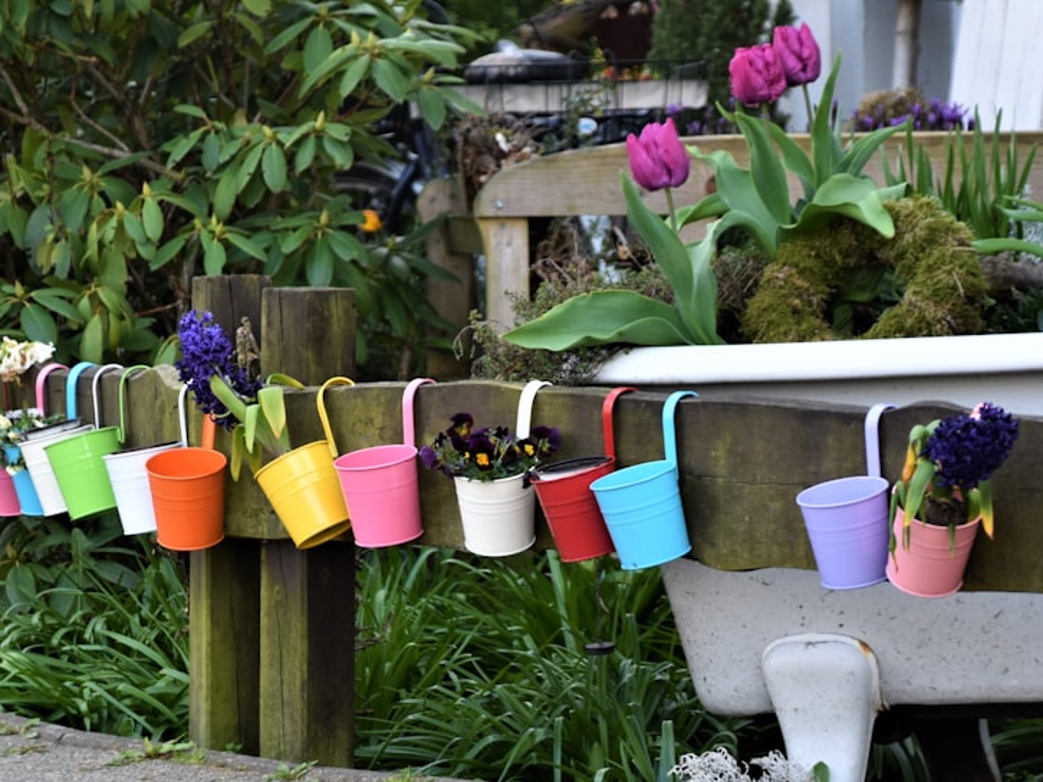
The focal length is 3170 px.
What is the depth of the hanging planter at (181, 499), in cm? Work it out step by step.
Opposite edges: (188, 446), (188, 552)
Real size ≈ 17.3 cm
Size in pixels = 552 - 446 = 106 px
Depth = focal length · real size / size in pixels = 3170 · 17.3 / 106 = 517.4 cm
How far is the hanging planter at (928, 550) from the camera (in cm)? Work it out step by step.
Opposite edges: (891, 584), (981, 520)
Real size ≈ 13.8 cm
Size in pixels = √((981 - 891)² + (584 - 520)²) = 110 px
Depth = focal length · real size / size in pixels = 3170 · 13.8 / 110 = 397.7 cm
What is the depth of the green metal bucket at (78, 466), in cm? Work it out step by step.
Opposite edges: (83, 431), (83, 519)
Real size ≈ 15.6 cm
Size in pixels = 519 - 431 = 88 px
Depth = focal length · real size / size in pixels = 3170 · 15.6 / 88 = 562.0 cm
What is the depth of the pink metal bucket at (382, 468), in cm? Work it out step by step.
Opposite edges: (410, 381), (398, 545)
Real size ≈ 24.9 cm
Size in pixels = √((410 - 398)² + (545 - 381)²) = 164 px
Depth = focal length · real size / size in pixels = 3170 · 24.9 / 164 = 481.3 cm
